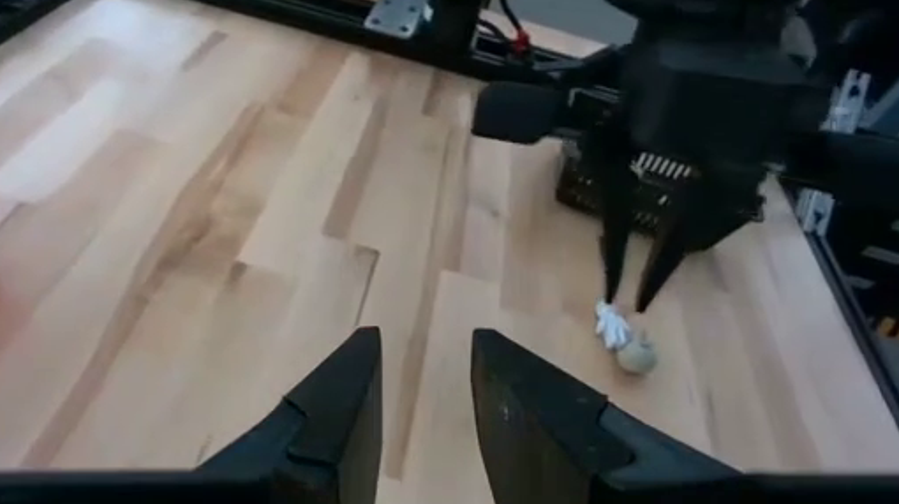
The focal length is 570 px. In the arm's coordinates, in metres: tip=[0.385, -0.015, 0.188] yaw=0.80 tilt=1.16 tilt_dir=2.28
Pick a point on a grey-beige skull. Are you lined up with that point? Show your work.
Grey-beige skull: at (635, 355)
Spot straight below the gripper: below the picture
Gap right in the picture ≈ 0.189 m
Gap up in the picture ≈ 0.147 m
Picture right, in the arm's axes = (cos(yaw), sin(yaw)) = (cos(0.80), sin(0.80)) = (0.697, 0.717)
Picture up, in the arm's axes = (-sin(yaw), cos(yaw)) = (-0.717, 0.697)
Move = gap right × picture right + gap up × picture up = 0.189 × (0.697, 0.717) + 0.147 × (-0.717, 0.697) = (0.026, 0.238) m
Target = tip + move = (0.385, -0.015) + (0.026, 0.238) = (0.411, 0.223) m
Distance to move = √(0.026² + 0.238²) = 0.239 m
Lined up (within 0.02 m)? 0.239 ≥ 0.02, so no
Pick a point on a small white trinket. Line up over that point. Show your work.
Small white trinket: at (610, 319)
Spot straight below the gripper: below the picture
Gap right in the picture ≈ 0.181 m
Gap up in the picture ≈ 0.176 m
Picture right, in the arm's axes = (cos(yaw), sin(yaw)) = (cos(0.80), sin(0.80)) = (0.697, 0.717)
Picture up, in the arm's axes = (-sin(yaw), cos(yaw)) = (-0.717, 0.697)
Move = gap right × picture right + gap up × picture up = 0.181 × (0.697, 0.717) + 0.176 × (-0.717, 0.697) = (0.000, 0.252) m
Target = tip + move = (0.385, -0.015) + (0.000, 0.252) = (0.385, 0.237) m
Distance to move = √(0.000² + 0.252²) = 0.252 m
Lined up already (within 0.02 m)? 0.252 ≥ 0.02, so no
